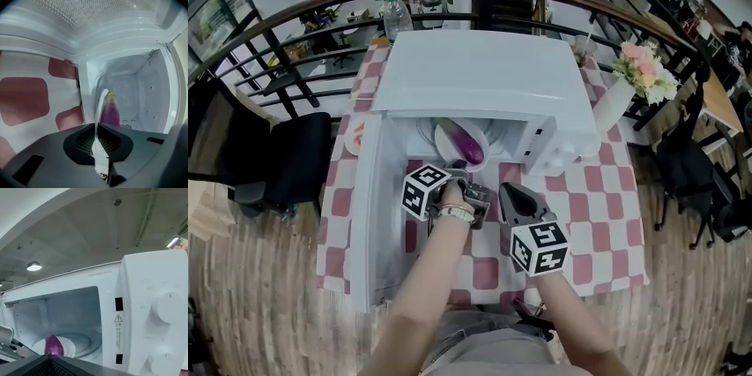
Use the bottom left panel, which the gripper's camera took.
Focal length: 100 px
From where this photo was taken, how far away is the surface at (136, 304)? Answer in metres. approx. 0.145 m
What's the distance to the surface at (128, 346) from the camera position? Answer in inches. approx. 5.8 in
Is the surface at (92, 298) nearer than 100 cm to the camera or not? yes
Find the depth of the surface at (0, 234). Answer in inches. approx. 49.3 in
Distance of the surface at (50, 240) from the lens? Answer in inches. approx. 133.8 in
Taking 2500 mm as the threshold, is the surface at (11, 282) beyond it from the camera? yes
